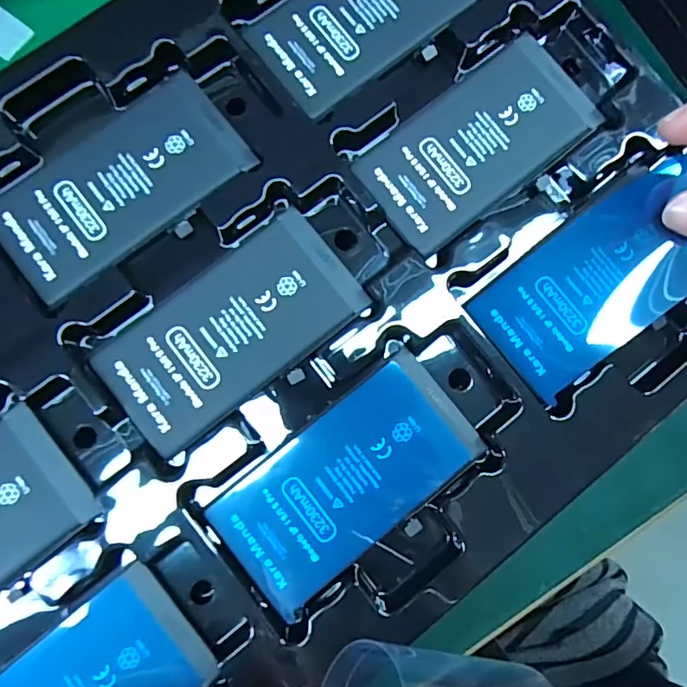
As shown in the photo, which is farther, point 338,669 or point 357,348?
point 357,348

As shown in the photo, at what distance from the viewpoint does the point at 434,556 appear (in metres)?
0.17

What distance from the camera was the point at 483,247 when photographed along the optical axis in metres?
0.17

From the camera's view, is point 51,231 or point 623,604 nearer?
point 51,231

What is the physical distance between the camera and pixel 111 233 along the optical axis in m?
0.17

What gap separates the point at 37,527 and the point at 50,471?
0.057 ft

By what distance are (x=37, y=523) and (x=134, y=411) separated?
0.04 meters

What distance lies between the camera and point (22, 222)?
16.9 cm

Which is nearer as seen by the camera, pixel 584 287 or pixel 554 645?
pixel 584 287

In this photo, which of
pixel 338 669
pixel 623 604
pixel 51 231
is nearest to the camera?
pixel 338 669

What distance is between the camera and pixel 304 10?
0.18 metres

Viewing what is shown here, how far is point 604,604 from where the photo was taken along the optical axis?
339 mm

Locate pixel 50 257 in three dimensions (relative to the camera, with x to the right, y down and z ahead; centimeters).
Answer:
(-9.7, -2.8, 16.9)

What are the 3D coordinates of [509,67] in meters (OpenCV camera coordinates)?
(0.060, -0.101, 0.186)

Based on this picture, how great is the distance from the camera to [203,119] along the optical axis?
17.8cm

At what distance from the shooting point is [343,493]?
0.542ft

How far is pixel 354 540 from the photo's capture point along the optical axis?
0.537ft

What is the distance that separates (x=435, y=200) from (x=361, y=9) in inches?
2.99

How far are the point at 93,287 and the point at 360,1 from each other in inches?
5.46

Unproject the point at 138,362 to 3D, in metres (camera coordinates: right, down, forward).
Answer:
(-0.067, 0.006, 0.167)

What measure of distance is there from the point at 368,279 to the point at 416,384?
4.0 centimetres

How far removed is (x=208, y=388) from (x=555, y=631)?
289mm

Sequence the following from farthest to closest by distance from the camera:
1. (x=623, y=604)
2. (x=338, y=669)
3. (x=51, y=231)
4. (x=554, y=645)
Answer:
(x=623, y=604) → (x=554, y=645) → (x=51, y=231) → (x=338, y=669)
